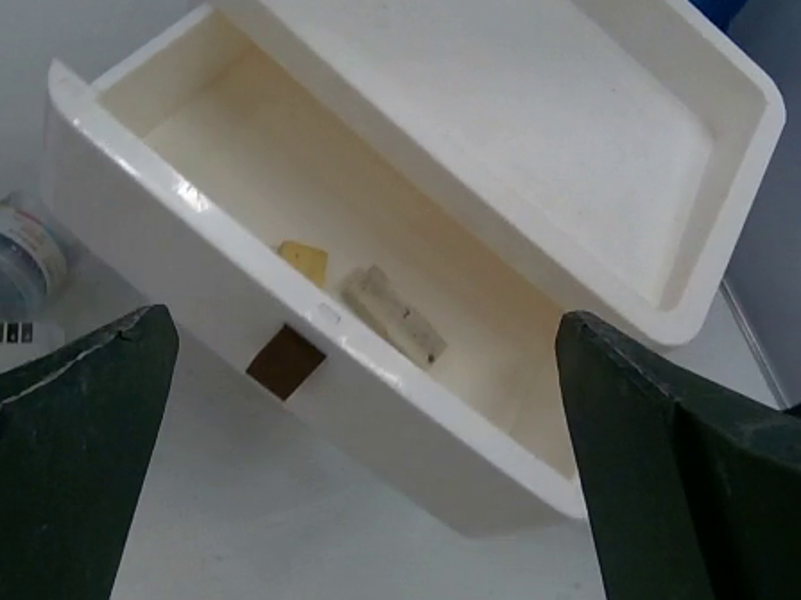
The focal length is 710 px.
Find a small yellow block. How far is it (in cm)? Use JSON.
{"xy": [316, 264], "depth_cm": 32.9}
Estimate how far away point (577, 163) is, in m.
0.34
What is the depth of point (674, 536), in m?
0.09
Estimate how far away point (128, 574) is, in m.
0.39
